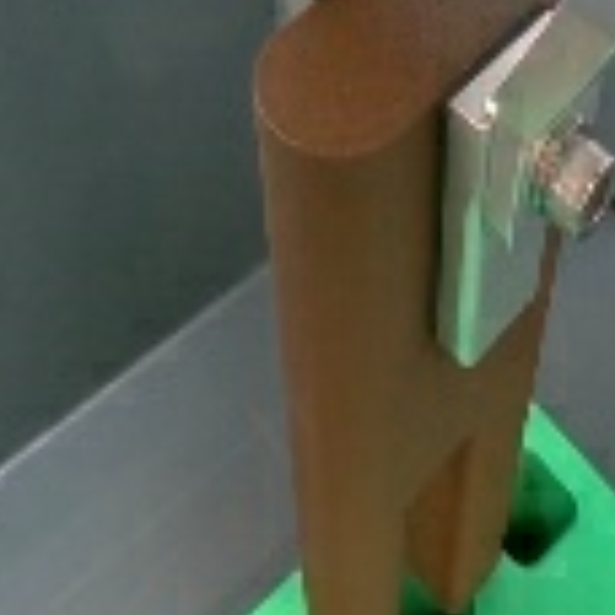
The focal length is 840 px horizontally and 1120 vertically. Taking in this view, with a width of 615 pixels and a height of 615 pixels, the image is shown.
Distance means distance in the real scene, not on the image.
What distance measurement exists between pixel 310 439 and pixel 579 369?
0.714 feet

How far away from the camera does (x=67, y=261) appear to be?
0.330 meters

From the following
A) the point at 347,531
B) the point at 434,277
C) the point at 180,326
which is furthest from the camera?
the point at 180,326

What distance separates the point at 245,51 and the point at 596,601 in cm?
20.8

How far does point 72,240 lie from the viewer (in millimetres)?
329

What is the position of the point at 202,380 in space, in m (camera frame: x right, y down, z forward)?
(-0.043, 0.023, 0.351)

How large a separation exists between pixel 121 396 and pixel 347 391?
8.96 inches

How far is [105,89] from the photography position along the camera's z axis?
319 mm

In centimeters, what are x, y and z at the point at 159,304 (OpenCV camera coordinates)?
(-6.1, 0.0, 35.7)

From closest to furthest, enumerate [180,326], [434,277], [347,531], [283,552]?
[434,277]
[347,531]
[283,552]
[180,326]

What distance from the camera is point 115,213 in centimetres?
33.5

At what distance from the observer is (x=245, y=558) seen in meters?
0.309

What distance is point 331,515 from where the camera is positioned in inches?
6.33

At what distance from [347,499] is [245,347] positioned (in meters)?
0.203

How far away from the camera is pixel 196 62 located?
33.5 centimetres

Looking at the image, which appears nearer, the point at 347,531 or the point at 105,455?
the point at 347,531

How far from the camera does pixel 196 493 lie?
32.4 cm

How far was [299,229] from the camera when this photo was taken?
121 mm

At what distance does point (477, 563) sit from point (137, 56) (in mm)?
189

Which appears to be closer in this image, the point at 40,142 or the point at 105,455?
the point at 40,142

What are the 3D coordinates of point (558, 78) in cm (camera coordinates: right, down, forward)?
(3.3, -2.3, 11.1)

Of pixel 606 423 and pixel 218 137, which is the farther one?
pixel 218 137

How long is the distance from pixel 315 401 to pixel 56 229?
0.678 ft
